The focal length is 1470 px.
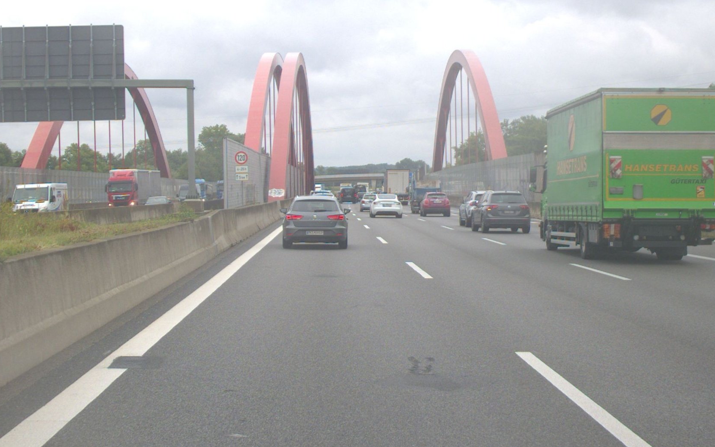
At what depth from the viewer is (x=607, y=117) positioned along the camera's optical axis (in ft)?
107

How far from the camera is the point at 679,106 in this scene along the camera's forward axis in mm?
30708

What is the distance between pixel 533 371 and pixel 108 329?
5245 millimetres

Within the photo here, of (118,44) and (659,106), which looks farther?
(118,44)

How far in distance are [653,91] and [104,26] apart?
50831mm

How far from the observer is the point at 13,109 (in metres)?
77.2

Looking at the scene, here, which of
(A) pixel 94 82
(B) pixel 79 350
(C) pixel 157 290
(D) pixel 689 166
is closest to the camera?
(B) pixel 79 350

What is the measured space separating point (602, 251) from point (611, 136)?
9.72ft

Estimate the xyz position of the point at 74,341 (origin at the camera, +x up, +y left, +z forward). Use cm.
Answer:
(-111, 267, 1386)

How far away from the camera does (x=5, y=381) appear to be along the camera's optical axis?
36.1 ft

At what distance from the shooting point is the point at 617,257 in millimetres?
33041

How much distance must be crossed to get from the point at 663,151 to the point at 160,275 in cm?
1328

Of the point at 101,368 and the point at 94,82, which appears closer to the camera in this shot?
the point at 101,368

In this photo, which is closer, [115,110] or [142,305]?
[142,305]

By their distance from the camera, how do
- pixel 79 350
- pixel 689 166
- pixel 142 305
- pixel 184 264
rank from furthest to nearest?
pixel 689 166 → pixel 184 264 → pixel 142 305 → pixel 79 350

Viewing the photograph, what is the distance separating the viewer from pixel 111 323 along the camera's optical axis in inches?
637

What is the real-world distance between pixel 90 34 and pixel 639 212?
5141cm

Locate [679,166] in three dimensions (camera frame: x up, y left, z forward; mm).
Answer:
(1167, -6697, 30731)

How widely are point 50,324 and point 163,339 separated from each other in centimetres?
206

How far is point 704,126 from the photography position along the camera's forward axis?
1208 inches

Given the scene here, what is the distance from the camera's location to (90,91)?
253 ft

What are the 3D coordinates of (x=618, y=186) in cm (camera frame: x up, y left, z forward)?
(77, -549, 3103)

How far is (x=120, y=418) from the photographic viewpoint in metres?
9.82
